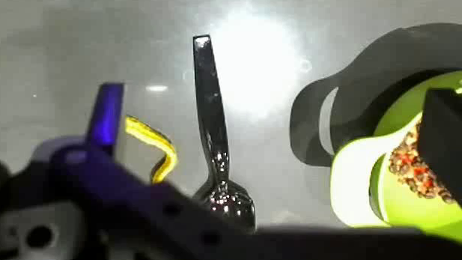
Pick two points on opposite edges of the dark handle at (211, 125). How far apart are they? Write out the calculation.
Physical span ≈ 14.7 cm
Edges: (200, 36), (219, 182)
Span in the image = √((219 - 200)² + (182 - 36)²) = 147 px
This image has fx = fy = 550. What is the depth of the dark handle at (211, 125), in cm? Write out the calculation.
Distance from the camera = focal length · physical span / span in the image = 550 · 14.7 / 147 = 55.0 cm
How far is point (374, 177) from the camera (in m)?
0.506
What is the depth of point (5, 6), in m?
0.481
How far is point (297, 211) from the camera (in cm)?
56.2
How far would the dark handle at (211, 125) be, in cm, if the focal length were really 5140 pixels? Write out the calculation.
Distance from the camera = focal length · physical span / span in the image = 5140 · 14.7 / 147 = 514.0 cm
